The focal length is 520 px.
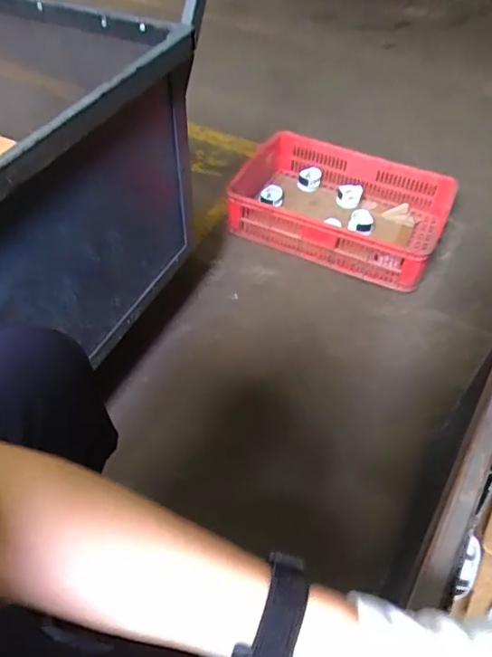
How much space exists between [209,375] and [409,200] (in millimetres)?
909

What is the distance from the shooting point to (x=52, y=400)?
0.62 m

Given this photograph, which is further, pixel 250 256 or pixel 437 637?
pixel 250 256

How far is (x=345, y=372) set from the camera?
4.342ft

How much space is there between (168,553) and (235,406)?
0.99 metres

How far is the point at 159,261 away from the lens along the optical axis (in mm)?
1148

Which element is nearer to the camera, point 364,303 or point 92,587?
point 92,587

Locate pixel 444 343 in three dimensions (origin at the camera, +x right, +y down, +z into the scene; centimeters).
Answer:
(51.7, 3.9, 135.7)

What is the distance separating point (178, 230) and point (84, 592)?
1160 millimetres

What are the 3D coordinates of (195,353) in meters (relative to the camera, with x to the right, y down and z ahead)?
(-0.128, 0.064, 1.332)

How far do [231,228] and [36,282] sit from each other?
867 millimetres

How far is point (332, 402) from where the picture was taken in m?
1.28

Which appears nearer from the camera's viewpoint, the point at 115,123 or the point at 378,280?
the point at 115,123

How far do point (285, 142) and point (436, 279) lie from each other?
65.9 centimetres

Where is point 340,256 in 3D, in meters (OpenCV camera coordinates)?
(0.271, -0.206, 1.494)

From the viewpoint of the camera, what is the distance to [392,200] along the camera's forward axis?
1.71 m

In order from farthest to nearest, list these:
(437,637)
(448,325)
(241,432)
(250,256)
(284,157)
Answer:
(284,157) → (250,256) → (448,325) → (241,432) → (437,637)

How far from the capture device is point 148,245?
109.8cm

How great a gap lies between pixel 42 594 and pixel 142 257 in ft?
2.76

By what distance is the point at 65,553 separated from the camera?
0.27m

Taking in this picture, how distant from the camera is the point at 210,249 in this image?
5.216 ft

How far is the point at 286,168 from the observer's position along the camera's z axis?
1.82 metres

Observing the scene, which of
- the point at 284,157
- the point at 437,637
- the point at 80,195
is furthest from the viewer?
the point at 284,157
